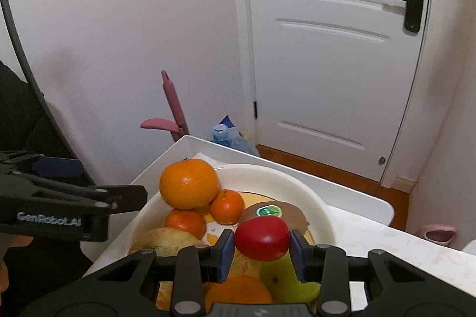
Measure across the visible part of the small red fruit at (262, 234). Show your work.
Real size ≈ 2.5 cm
Edges: (262, 216), (262, 261)
Apparent size = 261 - 216 = 45 px
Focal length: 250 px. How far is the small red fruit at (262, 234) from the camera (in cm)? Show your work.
Distance from the camera = focal length * real size / apparent size = 250 * 2.5 / 45 = 13.9 cm
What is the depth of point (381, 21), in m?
0.75
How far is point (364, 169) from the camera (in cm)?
128.4
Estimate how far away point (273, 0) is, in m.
0.90
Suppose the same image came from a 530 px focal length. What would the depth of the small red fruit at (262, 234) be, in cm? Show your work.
Distance from the camera = focal length * real size / apparent size = 530 * 2.5 / 45 = 29.4 cm
